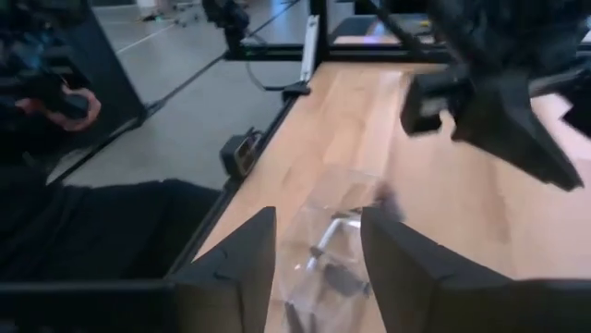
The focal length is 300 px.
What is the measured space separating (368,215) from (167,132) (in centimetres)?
233.1

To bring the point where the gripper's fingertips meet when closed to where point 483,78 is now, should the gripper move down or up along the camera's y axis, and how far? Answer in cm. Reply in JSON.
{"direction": "up", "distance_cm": 7.7}

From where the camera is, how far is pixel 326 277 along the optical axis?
0.20 meters

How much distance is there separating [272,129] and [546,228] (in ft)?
1.32

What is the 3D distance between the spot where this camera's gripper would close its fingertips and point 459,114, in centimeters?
15.7

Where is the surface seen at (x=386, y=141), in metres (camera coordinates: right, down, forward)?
(0.148, -0.044, 0.474)

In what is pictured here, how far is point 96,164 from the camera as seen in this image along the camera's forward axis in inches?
79.94

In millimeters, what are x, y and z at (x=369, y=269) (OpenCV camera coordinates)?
(25, 33, 97)

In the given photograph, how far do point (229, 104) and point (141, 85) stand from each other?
1.18m

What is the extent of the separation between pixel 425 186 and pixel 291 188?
7.03 inches

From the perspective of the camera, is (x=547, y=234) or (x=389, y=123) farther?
(x=389, y=123)

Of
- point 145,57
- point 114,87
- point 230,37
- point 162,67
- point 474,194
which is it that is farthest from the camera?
point 145,57

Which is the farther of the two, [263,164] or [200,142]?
[200,142]

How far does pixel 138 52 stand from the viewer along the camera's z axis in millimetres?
3802

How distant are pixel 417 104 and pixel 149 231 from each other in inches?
21.03

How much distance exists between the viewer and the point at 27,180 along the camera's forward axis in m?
0.52

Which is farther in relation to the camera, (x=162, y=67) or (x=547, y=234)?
(x=162, y=67)

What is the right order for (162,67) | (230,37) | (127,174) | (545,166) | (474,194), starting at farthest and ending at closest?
(162,67) → (127,174) → (230,37) → (474,194) → (545,166)

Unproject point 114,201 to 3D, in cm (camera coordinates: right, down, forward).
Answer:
(-36.6, 6.6, 60.9)

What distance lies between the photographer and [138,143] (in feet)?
7.06

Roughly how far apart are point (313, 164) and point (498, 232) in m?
0.25

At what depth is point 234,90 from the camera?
2609mm

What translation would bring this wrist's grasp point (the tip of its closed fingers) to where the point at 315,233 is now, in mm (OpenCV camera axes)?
(16, 59, 250)

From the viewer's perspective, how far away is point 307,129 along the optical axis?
52.9 cm

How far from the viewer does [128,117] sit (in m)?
2.35

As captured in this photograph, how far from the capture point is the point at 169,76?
3049 mm

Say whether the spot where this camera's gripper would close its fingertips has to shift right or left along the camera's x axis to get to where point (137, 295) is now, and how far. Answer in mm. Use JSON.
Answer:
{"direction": "left", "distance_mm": 28}
